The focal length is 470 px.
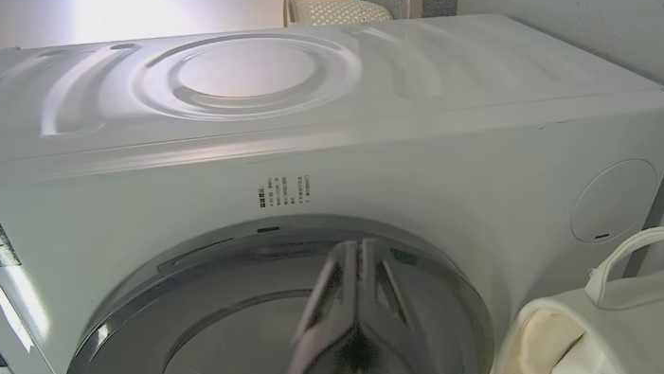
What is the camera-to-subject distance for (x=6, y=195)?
388 mm

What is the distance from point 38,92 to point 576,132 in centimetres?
58.4

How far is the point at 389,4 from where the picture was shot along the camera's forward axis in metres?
1.11

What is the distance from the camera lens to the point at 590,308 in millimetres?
415

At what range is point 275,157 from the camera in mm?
409

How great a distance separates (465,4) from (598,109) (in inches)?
24.12

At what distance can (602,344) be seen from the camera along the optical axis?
37.6 cm

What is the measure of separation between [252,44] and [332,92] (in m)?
0.20

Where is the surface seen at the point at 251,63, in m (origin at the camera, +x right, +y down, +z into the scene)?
(-0.099, -0.150, 0.575)

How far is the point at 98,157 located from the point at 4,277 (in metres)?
0.14

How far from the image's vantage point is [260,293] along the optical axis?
1.492 feet

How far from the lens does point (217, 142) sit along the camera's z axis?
418mm

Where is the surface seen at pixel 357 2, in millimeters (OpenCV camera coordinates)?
(60, -446, 1120)

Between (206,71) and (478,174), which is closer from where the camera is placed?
(478,174)

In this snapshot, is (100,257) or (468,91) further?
(468,91)

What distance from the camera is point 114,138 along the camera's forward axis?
43.4cm

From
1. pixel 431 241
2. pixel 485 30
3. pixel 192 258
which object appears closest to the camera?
pixel 192 258

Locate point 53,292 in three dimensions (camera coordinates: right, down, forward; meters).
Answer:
(-0.262, 0.099, 0.447)

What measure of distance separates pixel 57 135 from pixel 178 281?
0.18 meters

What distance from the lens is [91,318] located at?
18.69 inches

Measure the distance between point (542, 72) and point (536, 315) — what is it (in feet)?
0.95

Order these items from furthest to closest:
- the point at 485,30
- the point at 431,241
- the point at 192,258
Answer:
1. the point at 485,30
2. the point at 431,241
3. the point at 192,258

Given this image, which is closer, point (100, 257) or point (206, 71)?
point (100, 257)
